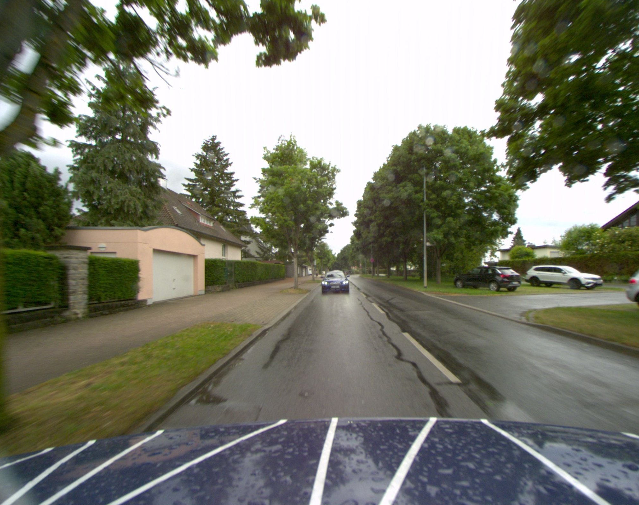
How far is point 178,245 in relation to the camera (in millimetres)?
15060

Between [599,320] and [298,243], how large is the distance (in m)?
16.2

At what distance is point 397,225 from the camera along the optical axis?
22.0 meters

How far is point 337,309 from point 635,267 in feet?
103

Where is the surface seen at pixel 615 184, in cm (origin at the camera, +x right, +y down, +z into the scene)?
(732, -168, 690)

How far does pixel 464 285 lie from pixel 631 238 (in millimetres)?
21874

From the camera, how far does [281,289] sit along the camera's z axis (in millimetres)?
22105

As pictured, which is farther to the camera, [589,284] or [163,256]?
[589,284]

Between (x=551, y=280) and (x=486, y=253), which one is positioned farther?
(x=486, y=253)

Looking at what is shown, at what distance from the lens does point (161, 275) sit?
13880 mm

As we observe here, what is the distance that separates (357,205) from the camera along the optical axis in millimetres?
33427

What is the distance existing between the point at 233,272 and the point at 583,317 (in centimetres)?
1924

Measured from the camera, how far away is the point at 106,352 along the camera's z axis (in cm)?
580

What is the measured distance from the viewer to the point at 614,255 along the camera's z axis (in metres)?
26.8

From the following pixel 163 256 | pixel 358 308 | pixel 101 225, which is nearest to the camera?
pixel 358 308

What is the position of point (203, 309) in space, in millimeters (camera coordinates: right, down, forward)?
(-4448, 2232, 11374)

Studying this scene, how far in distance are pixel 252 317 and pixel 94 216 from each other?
1428 centimetres

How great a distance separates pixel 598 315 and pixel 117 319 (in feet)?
47.3

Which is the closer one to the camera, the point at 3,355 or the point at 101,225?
the point at 3,355

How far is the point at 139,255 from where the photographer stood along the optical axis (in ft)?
38.9

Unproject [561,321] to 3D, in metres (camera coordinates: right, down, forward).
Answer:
(6.42, 1.81, 7.22)

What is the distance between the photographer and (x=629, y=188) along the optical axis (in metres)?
7.05

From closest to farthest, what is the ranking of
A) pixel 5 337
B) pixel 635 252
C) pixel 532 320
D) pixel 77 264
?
pixel 5 337, pixel 532 320, pixel 77 264, pixel 635 252
